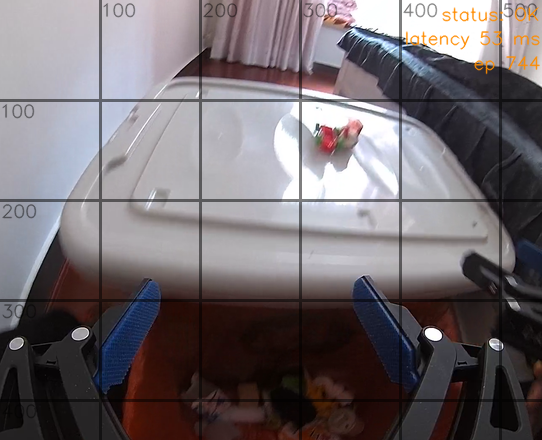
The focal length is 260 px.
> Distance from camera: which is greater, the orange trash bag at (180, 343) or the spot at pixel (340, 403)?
spot at pixel (340, 403)
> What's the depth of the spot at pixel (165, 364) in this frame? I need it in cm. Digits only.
24.7
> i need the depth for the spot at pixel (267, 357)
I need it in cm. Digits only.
35.7
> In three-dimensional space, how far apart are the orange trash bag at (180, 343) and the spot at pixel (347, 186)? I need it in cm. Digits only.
29.5
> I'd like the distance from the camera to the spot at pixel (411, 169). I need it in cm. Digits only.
38.5
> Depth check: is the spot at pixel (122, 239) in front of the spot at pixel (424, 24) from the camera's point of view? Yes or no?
yes
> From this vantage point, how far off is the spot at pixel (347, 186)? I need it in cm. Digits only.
31.6
